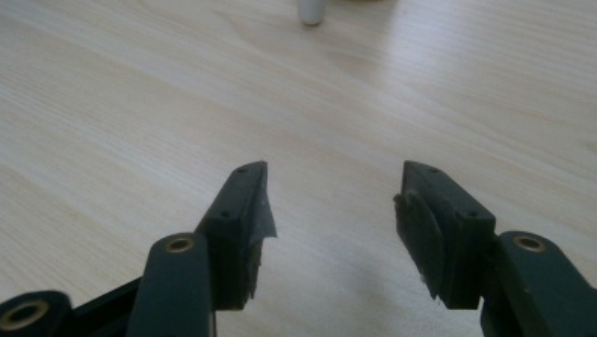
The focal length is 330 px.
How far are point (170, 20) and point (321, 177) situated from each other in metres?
0.157

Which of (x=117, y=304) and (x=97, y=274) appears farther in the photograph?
(x=97, y=274)

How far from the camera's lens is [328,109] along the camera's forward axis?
0.576 feet

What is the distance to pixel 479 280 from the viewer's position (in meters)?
0.072

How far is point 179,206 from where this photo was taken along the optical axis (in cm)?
14.8

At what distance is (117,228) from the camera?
0.471 feet

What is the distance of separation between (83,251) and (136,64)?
11.4 centimetres

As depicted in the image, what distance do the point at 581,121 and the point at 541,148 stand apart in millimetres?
32

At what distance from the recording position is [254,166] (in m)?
0.098

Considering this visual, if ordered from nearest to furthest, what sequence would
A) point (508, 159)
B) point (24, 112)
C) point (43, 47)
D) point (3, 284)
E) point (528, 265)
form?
1. point (528, 265)
2. point (3, 284)
3. point (508, 159)
4. point (24, 112)
5. point (43, 47)

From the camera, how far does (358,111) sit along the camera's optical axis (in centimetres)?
17.5

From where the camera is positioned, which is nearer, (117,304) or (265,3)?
(117,304)

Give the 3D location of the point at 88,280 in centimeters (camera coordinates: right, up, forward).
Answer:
(-8.4, -4.5, 13.2)

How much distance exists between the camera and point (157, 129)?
171 millimetres

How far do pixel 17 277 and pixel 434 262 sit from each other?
158 millimetres

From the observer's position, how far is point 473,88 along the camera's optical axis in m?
0.181

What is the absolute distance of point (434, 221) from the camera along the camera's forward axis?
0.078m

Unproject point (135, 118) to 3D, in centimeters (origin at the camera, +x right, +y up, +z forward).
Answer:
(-8.7, 2.7, 17.6)

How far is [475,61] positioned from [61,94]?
241mm

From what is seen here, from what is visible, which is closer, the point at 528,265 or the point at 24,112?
the point at 528,265

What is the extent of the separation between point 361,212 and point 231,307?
3.28 inches

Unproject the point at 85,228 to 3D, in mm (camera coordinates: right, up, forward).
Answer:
(-93, -26, 144)

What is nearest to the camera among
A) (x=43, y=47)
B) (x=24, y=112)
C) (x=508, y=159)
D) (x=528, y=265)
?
(x=528, y=265)
